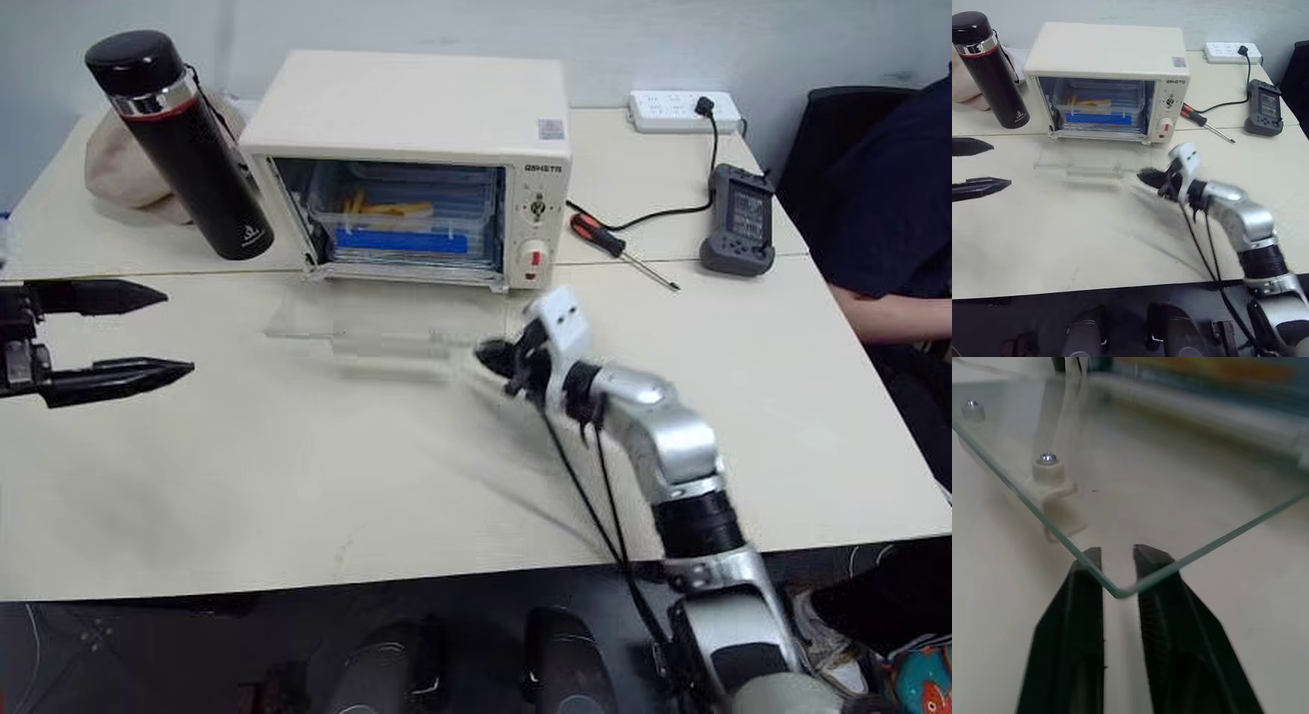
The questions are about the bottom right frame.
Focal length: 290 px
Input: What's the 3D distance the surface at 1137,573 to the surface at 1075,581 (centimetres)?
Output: 1.7 cm
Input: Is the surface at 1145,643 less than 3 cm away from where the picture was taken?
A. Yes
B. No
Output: B. No
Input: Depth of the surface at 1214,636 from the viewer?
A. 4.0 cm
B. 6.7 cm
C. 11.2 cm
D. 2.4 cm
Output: B. 6.7 cm
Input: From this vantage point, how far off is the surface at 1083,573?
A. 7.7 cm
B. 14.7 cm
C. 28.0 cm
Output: A. 7.7 cm
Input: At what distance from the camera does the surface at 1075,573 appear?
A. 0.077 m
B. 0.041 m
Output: A. 0.077 m
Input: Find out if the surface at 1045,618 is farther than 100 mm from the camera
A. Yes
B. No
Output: B. No
